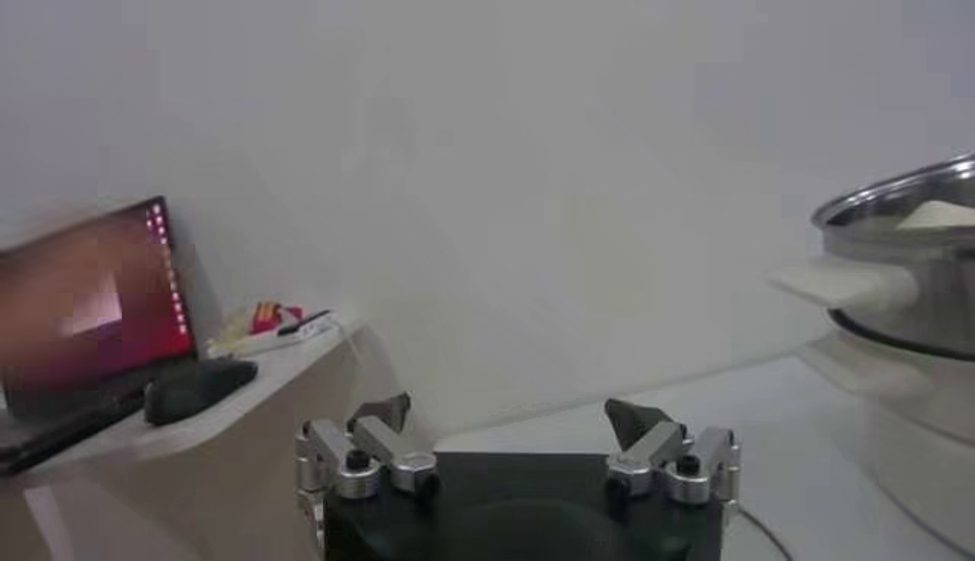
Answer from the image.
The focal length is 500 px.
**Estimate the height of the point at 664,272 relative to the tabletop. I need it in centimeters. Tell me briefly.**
It's 14.5 cm up.

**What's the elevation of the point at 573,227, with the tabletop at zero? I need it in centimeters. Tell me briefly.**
Its height is 23.6 cm.

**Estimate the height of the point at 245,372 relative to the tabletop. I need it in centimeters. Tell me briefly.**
It's 22.6 cm up.

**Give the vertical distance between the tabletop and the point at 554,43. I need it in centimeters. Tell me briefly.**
Its height is 45.6 cm.

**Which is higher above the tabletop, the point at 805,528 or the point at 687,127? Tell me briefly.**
The point at 687,127 is higher.

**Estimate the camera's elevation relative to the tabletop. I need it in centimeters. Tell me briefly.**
The camera is at 32.3 cm.

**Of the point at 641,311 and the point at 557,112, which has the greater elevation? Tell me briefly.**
It's the point at 557,112.

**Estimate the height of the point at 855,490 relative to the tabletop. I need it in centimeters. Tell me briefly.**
It's 0.0 cm up.

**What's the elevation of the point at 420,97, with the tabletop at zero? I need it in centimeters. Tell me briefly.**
Its height is 45.0 cm.

